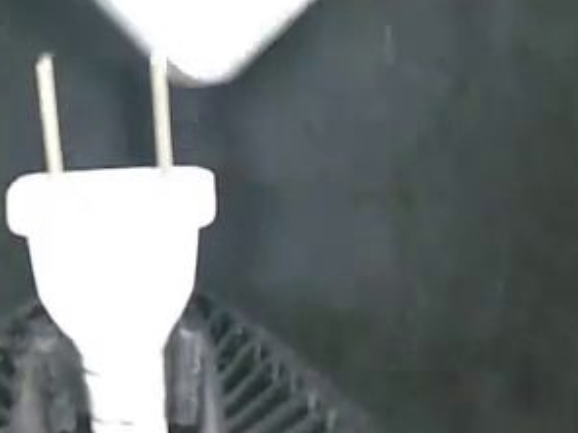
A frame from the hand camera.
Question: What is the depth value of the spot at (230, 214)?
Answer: Maybe 12.7cm.

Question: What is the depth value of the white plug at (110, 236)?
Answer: Maybe 10.7cm.

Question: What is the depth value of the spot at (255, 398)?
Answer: Maybe 10.6cm.

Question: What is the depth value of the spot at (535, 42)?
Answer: Maybe 13.0cm.

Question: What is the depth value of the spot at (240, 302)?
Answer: Maybe 13.0cm.

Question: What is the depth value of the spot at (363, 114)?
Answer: Maybe 12.7cm.

